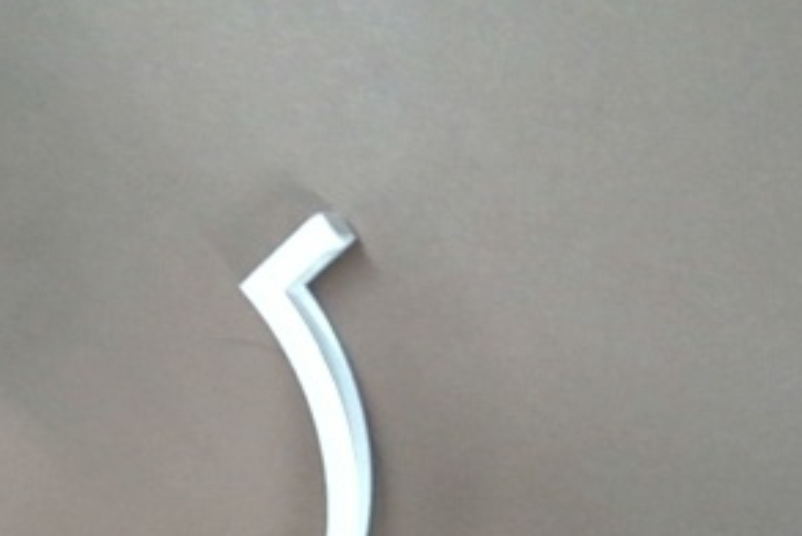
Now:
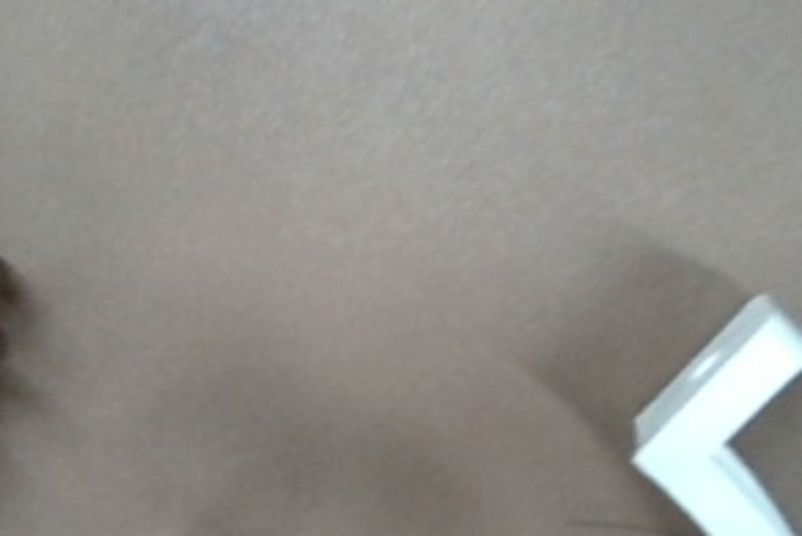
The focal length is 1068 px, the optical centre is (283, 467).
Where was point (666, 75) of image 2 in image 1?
[307, 80]
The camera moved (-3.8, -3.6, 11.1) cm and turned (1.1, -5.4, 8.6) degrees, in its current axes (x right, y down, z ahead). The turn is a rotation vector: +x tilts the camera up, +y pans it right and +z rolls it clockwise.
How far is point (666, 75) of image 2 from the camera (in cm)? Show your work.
In image 1: (307, 80)
Lens distortion: small
Without the rotation = (307, 80) rotated by (-1.1, 5.4, -8.6) degrees = (351, 95)
Shift in x = 351 - 666 = -315 px
Pixels from centre = 351 - 283 = 68 px
Depth = (focal length × move right - pixels from centre × move ahead) / shift = (1068 × (-3.8) - 68 × 11.1) / (-315) = (-4058.4 - 754.8) / (-315) = -4813.2 / (-315) = 15.3 cm
